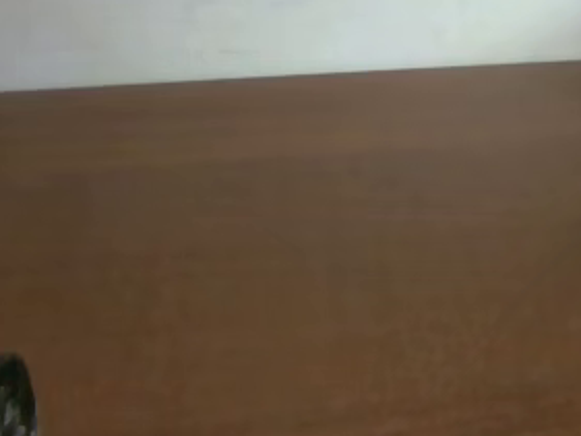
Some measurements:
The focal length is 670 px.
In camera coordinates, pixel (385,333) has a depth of 13.4 inches.
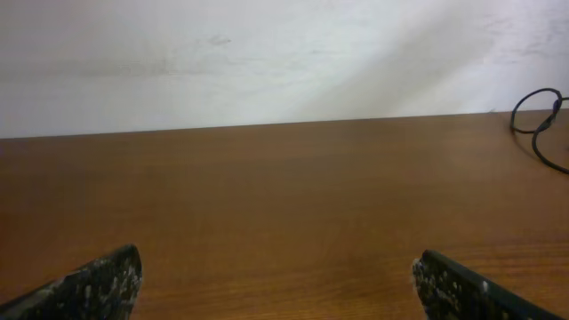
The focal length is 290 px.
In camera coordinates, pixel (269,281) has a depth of 11.3 inches.
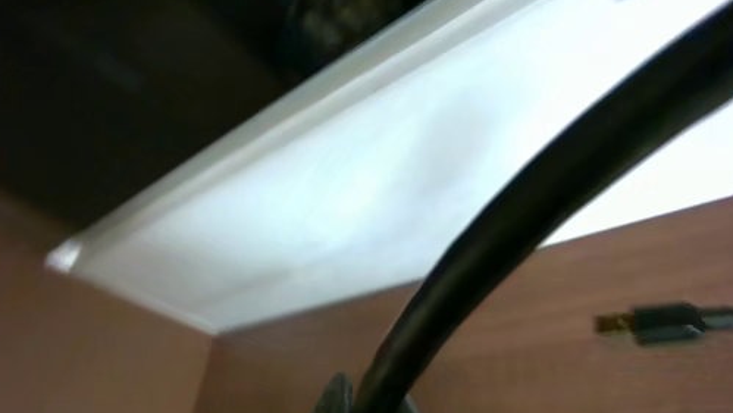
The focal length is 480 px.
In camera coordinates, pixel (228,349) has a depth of 43.7 inches.
